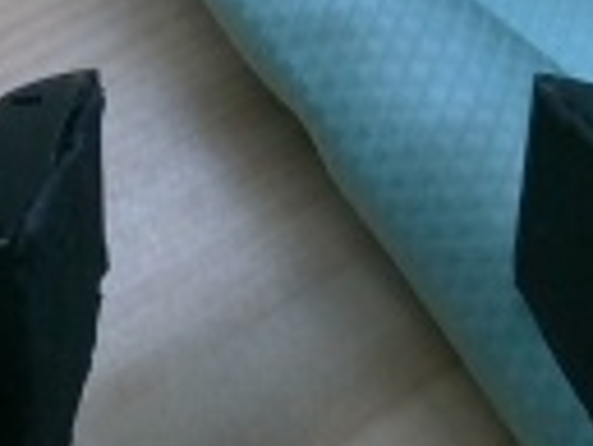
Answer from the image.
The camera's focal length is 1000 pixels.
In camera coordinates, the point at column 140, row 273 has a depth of 136mm.
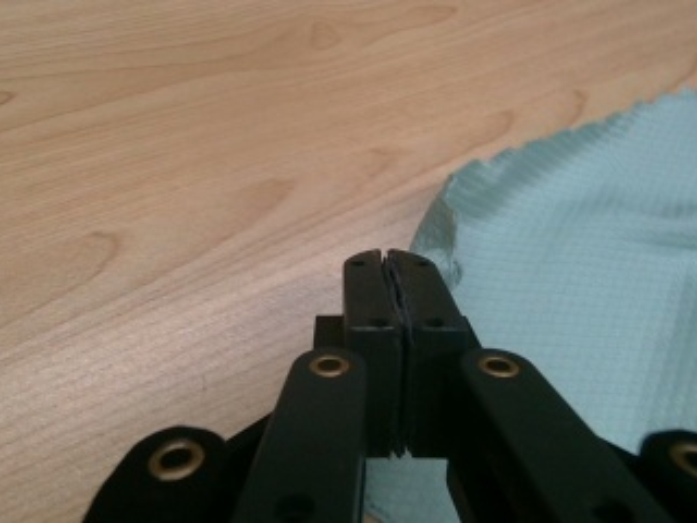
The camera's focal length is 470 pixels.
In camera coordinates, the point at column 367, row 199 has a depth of 143mm.
